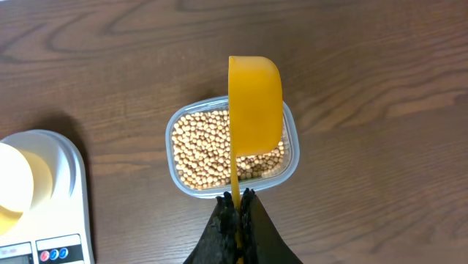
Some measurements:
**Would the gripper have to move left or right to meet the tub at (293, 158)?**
Right.

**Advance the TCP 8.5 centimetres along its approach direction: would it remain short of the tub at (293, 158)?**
Yes.

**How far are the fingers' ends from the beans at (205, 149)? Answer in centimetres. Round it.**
21 centimetres.

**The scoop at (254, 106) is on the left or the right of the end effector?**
Right.

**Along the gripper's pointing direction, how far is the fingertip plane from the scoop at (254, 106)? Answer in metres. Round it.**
0.03 metres.

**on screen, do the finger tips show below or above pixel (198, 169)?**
The finger tips appear below pixel (198, 169) in the shot.

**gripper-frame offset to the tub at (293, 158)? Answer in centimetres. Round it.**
Move 7 centimetres right, 8 centimetres down and 17 centimetres forward.

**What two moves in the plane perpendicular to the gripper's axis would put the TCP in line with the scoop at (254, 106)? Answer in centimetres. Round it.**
1 centimetre right, 4 centimetres up.

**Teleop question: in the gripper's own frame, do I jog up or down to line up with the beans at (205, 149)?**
You'd move down.

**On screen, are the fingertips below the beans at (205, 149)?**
Yes.

